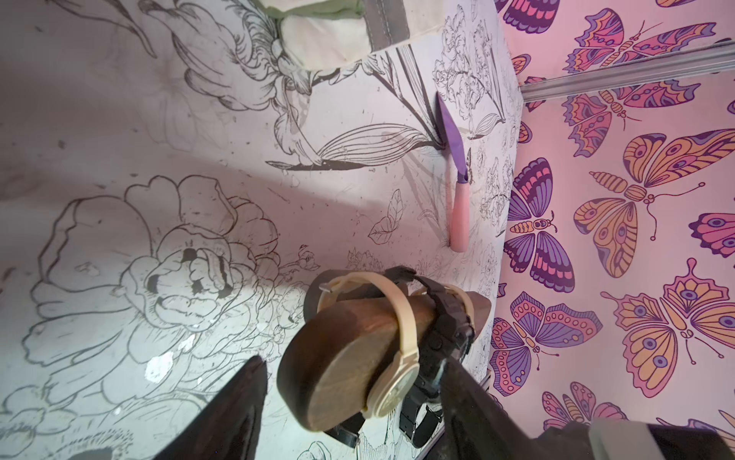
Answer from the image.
<question>Give me the side offset to the stand at 326,383, measured from the fingertips.</question>
<answer>Left by 1.1 cm</answer>
